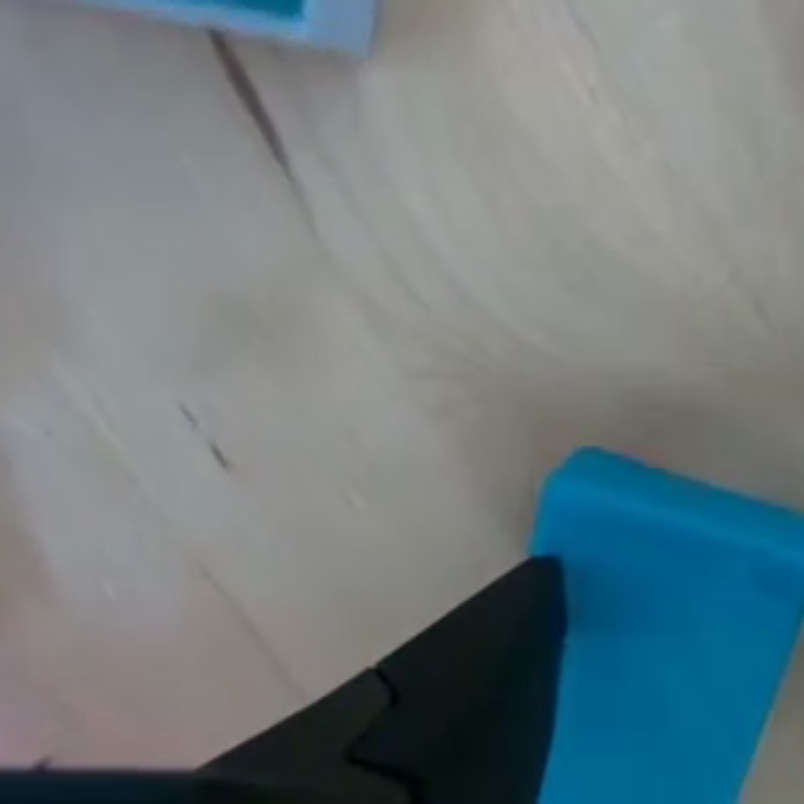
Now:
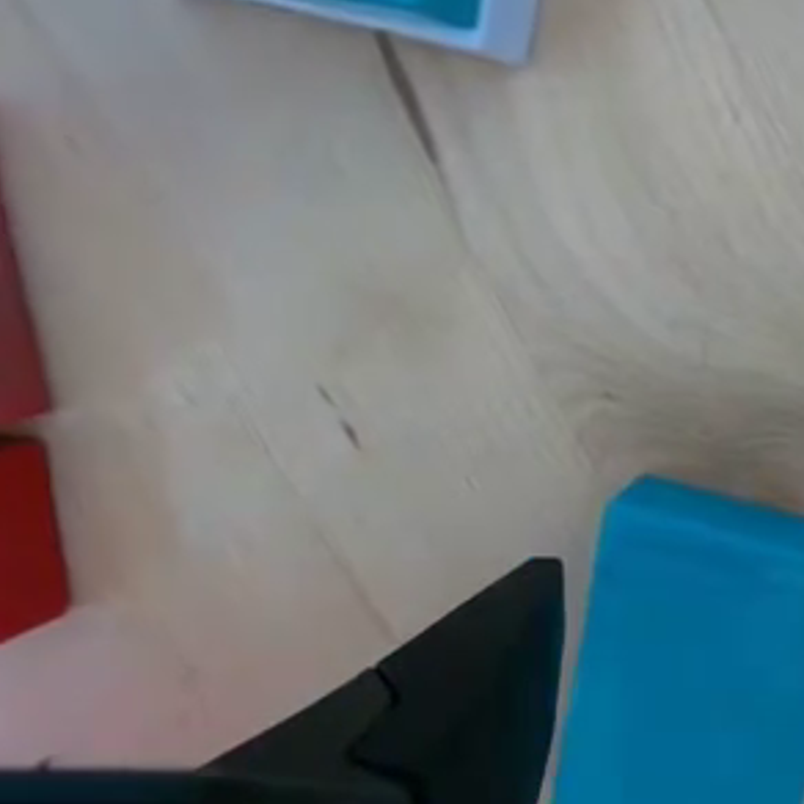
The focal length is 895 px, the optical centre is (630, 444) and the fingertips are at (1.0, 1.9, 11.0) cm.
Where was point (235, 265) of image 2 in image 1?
[78, 283]
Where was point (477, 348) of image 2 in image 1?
[344, 357]
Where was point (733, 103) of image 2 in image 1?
[593, 90]
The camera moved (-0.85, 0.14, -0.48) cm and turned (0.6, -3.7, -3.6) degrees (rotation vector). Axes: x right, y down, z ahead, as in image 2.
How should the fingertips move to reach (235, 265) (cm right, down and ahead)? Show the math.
Same point in image 1: (78, 283)
Lens distortion: small
Corrected for the turn = (78, 283) rotated by (-0.6, 3.7, 3.6) degrees = (166, 267)
Parallax in x = 166 - 235 = -69 px
Pixels from centre = 166 - 630 = -464 px
Depth = (focal length * move right - pixels from centre * move ahead) / parallax = (895 * (-0.85) - (-464) * (-0.48)) / (-69) = (-760.75 - 222.72) / (-69) = -983.47 / (-69) = 14.3 cm
Right of the camera = (x - centre x) * depth / focal length = (235 - 630) * 14.3 / 895 = -6.3 cm
Down from the camera = (y - centre y) * depth / focal length = (265 - 444) * 14.3 / 895 = -2.9 cm
Offset = (right, down, depth) - fingertips = (-6.3, -2.9, 14.3) - (1.0, 1.9, 11.0) = (-7.3, -4.8, 3.3) cm
Is that point where the fingertips would close? no
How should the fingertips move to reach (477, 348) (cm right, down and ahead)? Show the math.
Same point in image 1: (344, 357)
Lens distortion: small
Corrected for the turn = (344, 357) rotated by (-0.6, 3.7, 3.6) degrees = (412, 352)
Parallax in x = 412 - 477 = -65 px
Pixels from centre = 412 - 630 = -218 px
Depth = (focal length * move right - pixels from centre * move ahead) / parallax = (895 * (-0.85) - (-218) * (-0.48)) / (-65) = (-760.75 - 104.64) / (-65) = -865.39 / (-65) = 13.3 cm
Right of the camera = (x - centre x) * depth / focal length = (477 - 630) * 13.3 / 895 = -2.3 cm
Down from the camera = (y - centre y) * depth / focal length = (348 - 444) * 13.3 / 895 = -1.4 cm
Offset = (right, down, depth) - fingertips = (-2.3, -1.4, 13.3) - (1.0, 1.9, 11.0) = (-3.3, -3.3, 2.3) cm
Is that point where the fingertips would close? no
